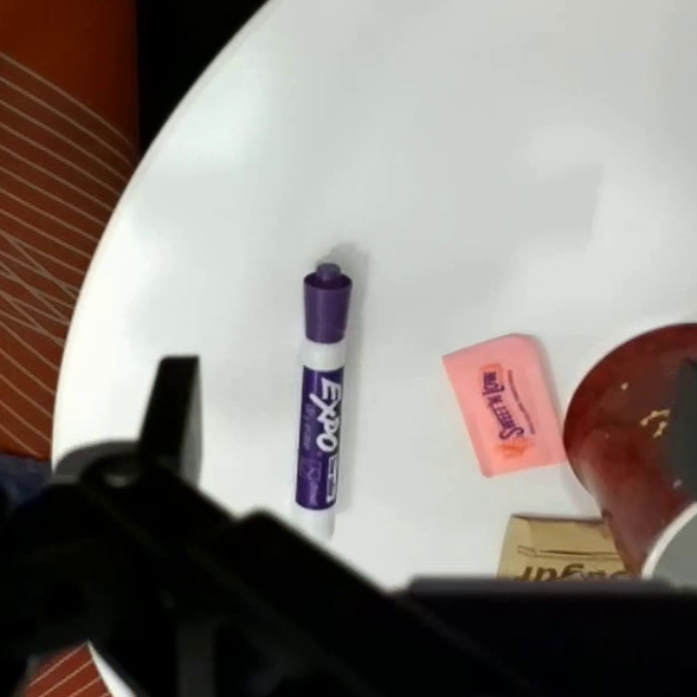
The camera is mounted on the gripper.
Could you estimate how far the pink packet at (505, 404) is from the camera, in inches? Roughly 13.7 inches from the viewpoint.
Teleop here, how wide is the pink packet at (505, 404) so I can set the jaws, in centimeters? Somewhere near 3.6 centimeters.
